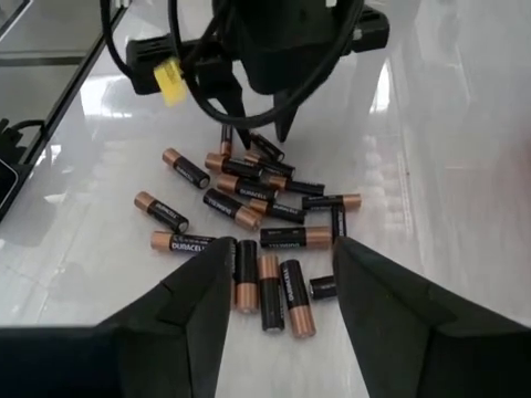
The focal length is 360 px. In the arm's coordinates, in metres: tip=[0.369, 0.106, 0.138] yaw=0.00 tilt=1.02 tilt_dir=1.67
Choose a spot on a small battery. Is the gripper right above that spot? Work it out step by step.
Small battery: pixel (168, 217)
Spot straight below the gripper: (301, 360)
Gap right in the picture ≈ -0.090 m
Gap up in the picture ≈ 0.100 m
Picture right, in the arm's axes = (cos(yaw), sin(yaw)) = (cos(0.00), sin(0.00)) = (1.000, 0.000)
Picture up, in the arm's axes = (-sin(yaw), cos(yaw)) = (0.000, 1.000)
Move = gap right * picture right + gap up * picture up = -0.090 * (1.000, 0.000) + 0.100 * (0.000, 1.000) = (-0.090, 0.100) m
New position = tip + move = (0.369, 0.106) + (-0.090, 0.100) = (0.279, 0.206) m
Length of the move = sqrt((-0.090)^2 + 0.100^2) = 0.135 m
Lined up (within 0.02 m)? 0.135 >= 0.02, so no
